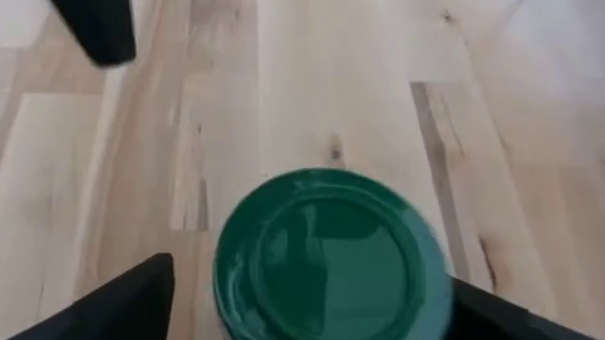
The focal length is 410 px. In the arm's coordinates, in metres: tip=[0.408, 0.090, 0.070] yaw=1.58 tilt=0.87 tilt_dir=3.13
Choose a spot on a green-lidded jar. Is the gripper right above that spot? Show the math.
Green-lidded jar: at (331, 284)
Going straight down, the gripper lands at: (288, 274)
Gap right in the image ≈ 0.004 m
Gap up in the image ≈ -0.014 m
Image right, in the arm's axes = (cos(yaw), sin(yaw)) = (cos(1.58), sin(1.58)) = (-0.009, 1.000)
Image up, in the arm's axes = (-sin(yaw), cos(yaw)) = (-1.000, -0.009)
Move = gap right × image right + gap up × image up = 0.004 × (-0.009, 1.000) + (-0.014) × (-1.000, -0.009) = (0.014, 0.004) m
Goal = tip + move = (0.408, 0.090) + (0.014, 0.004) = (0.422, 0.094) m
Distance to move = √(0.014² + 0.004²) = 0.015 m
Lined up (within 0.02 m)? 0.015 < 0.02, so yes
